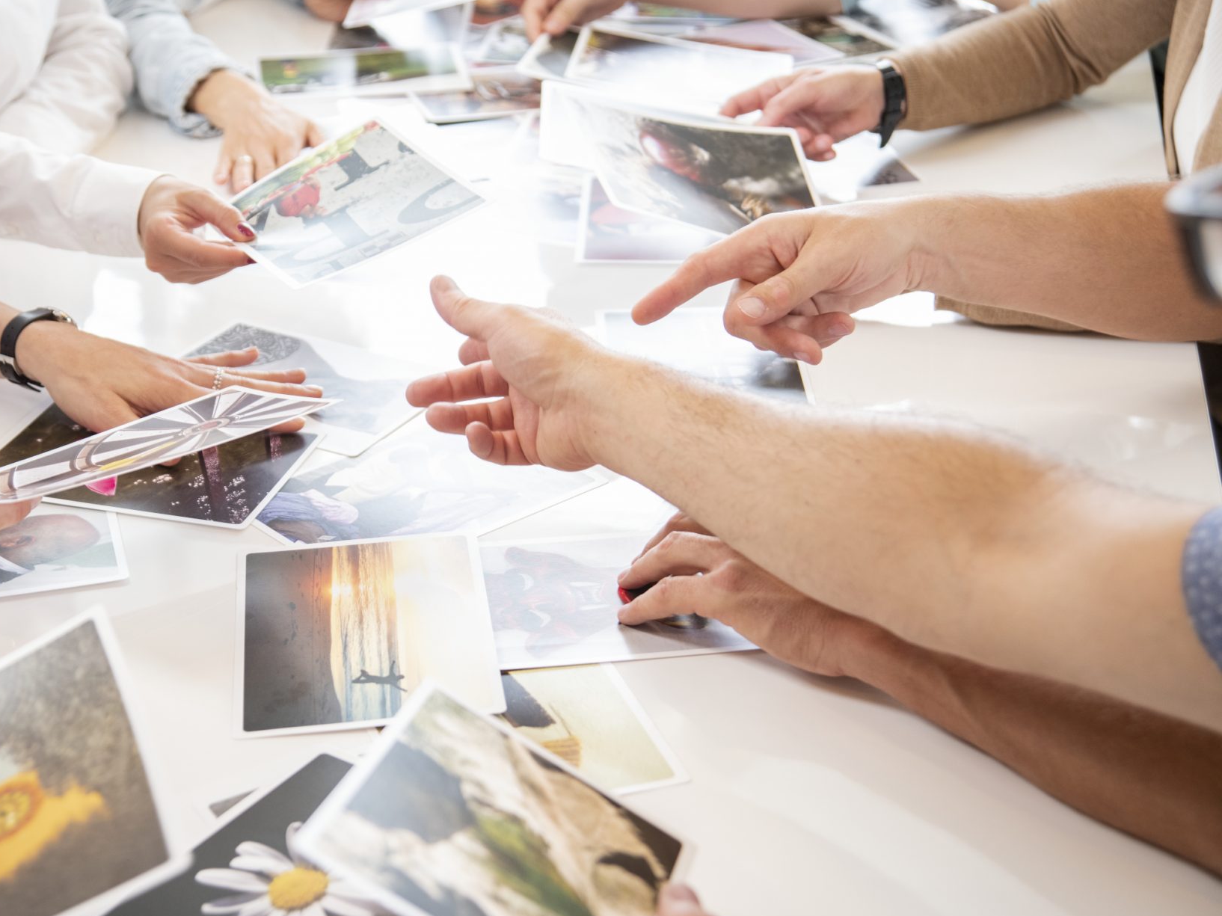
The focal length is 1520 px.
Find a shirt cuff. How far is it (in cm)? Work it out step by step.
Position in the image: (112, 208)
Edges: (106, 252), (118, 165)
Span in the image = sqrt((118 - 106)^2 + (252 - 165)^2) = 88 px
Real span ≈ 5.5 cm
Depth = focal length * real span / span in the image = 1520 * 5.5 / 88 = 95.0 cm
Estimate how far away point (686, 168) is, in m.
1.04
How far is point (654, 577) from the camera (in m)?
0.77
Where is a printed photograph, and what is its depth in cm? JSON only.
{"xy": [140, 445], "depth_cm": 78.4}
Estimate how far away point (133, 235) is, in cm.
95.6
